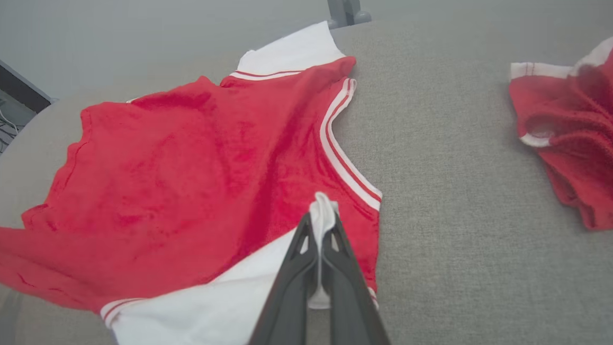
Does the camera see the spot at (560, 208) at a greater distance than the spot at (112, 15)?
nope
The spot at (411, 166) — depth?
215 mm
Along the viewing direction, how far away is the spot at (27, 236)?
260 mm
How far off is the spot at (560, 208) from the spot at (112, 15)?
919 mm
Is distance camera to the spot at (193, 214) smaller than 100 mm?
nope
